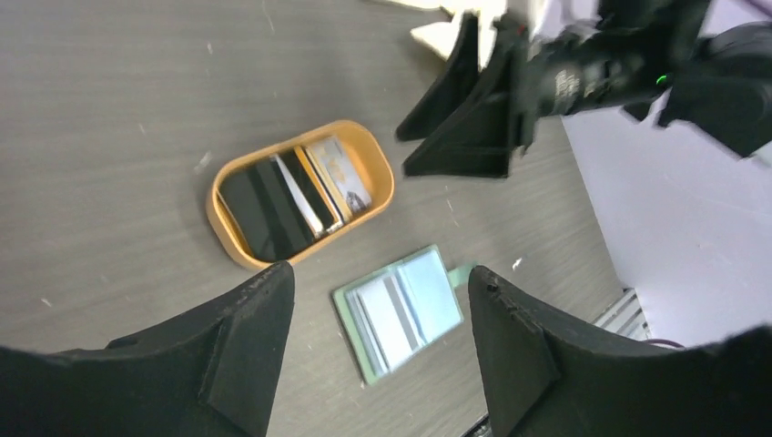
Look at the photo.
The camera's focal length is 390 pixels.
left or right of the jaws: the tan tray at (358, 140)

Left, no doubt.

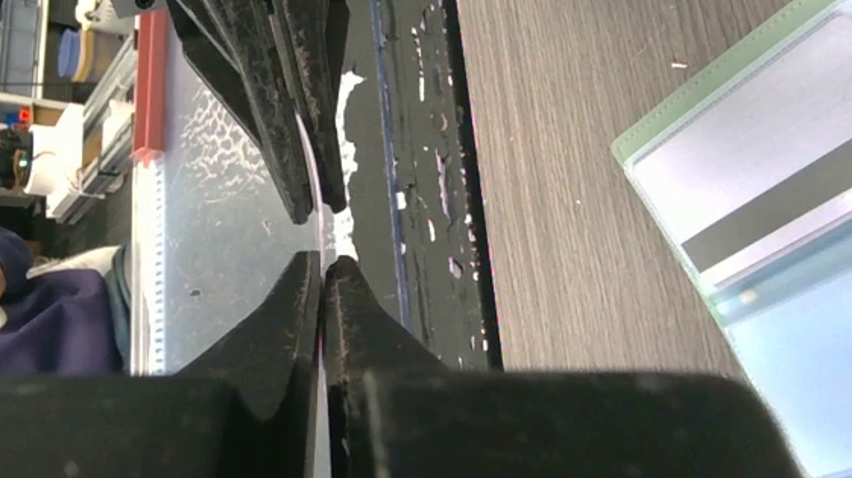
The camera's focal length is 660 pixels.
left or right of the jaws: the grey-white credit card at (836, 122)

Right, no doubt.

